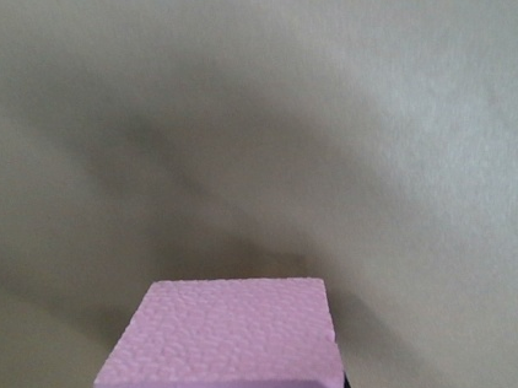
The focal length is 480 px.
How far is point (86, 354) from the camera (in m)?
0.205
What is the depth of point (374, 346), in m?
0.187
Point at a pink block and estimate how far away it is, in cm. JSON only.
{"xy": [220, 384], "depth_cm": 10.8}
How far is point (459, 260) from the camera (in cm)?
17.7
